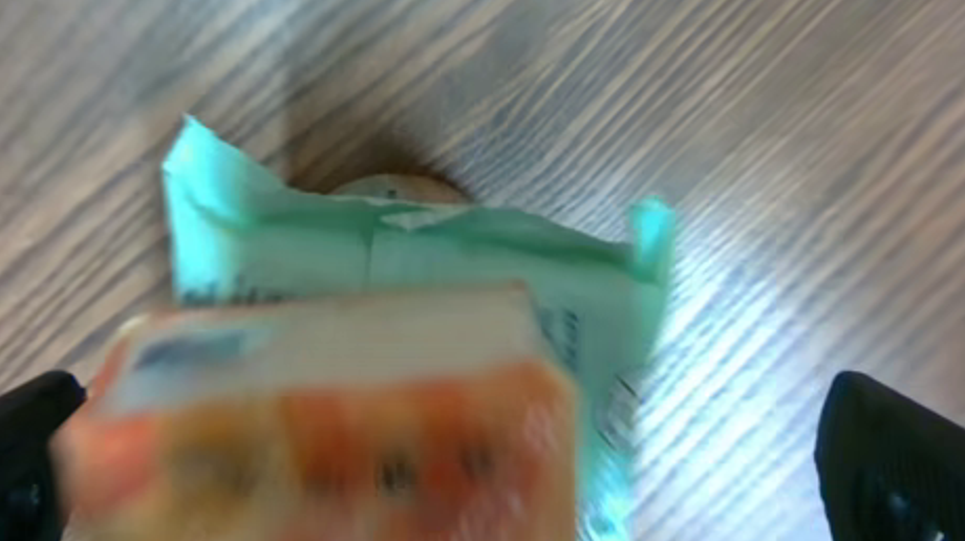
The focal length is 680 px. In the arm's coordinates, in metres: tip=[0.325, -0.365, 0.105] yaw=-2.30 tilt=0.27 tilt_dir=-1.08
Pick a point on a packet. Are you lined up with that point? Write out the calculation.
Packet: at (401, 347)
Spot straight below the gripper: (436, 412)
Offset right in the image ≈ -0.006 m
Offset up in the image ≈ 0.015 m
Image right, in the arm's axes = (cos(yaw), sin(yaw)) = (cos(-2.30), sin(-2.30)) = (-0.666, -0.746)
Image up, in the arm's axes = (-sin(yaw), cos(yaw)) = (0.746, -0.666)
Move = offset right * image right + offset up * image up = -0.006 * (-0.666, -0.746) + 0.015 * (0.746, -0.666) = (0.015, -0.006) m
Goal = tip + move = (0.325, -0.365) + (0.015, -0.006) = (0.340, -0.371) m
Length of the move = sqrt(0.015^2 + (-0.006)^2) = 0.016 m
Lined up (within 0.02 m)? 0.016 < 0.02, so yes
